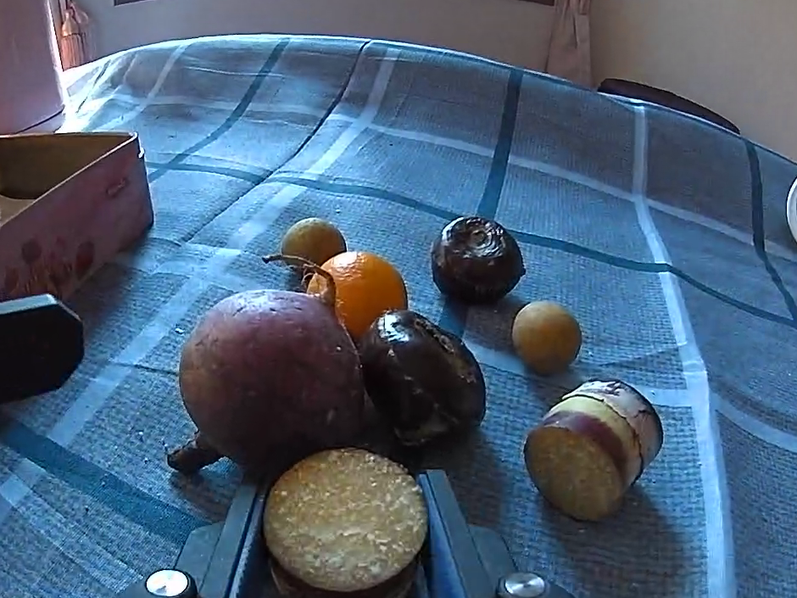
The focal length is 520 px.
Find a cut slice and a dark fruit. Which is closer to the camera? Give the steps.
Cut slice: pixel (345, 533), depth ≈ 10.1 cm
Dark fruit: pixel (424, 376), depth ≈ 14.0 cm
Compare the depths: 10.1 < 14.0
Closer: cut slice
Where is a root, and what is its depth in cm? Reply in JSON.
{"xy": [271, 378], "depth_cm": 12.1}
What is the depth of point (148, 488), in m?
0.14
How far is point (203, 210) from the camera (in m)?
0.27
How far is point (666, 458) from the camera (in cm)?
14.9
